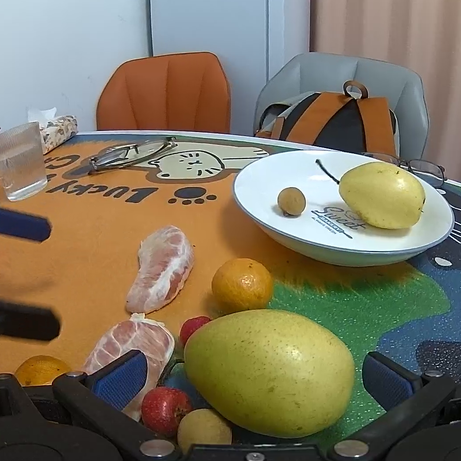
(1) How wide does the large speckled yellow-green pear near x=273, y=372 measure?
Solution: approx. 4.9 centimetres
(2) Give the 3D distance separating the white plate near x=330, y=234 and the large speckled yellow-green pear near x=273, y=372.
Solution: approx. 19.7 centimetres
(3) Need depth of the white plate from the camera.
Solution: approx. 28.6 centimetres
